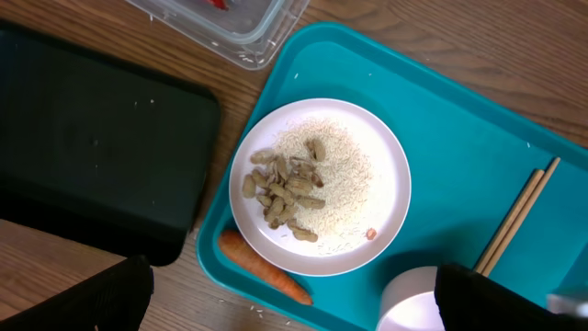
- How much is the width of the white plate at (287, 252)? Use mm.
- Around 186 millimetres.
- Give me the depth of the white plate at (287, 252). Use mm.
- Around 330 millimetres.
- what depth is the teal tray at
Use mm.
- Around 318 millimetres.
